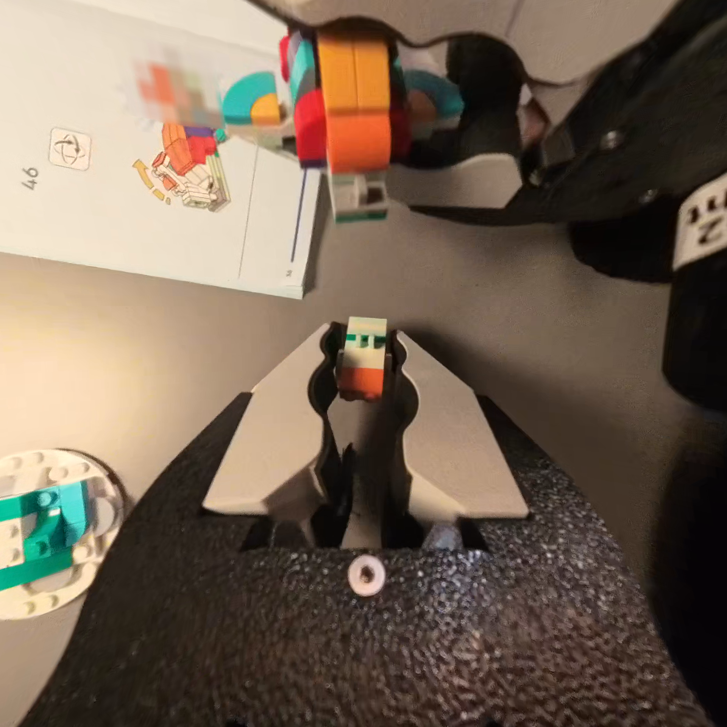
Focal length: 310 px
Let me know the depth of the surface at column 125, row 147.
140 millimetres
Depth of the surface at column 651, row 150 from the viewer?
97 millimetres
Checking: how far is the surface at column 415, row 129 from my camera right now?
97 millimetres
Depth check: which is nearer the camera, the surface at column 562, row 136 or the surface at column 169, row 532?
the surface at column 169, row 532
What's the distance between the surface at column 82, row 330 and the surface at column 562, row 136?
205 millimetres
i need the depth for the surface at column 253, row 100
86 millimetres
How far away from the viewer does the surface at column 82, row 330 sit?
137 millimetres
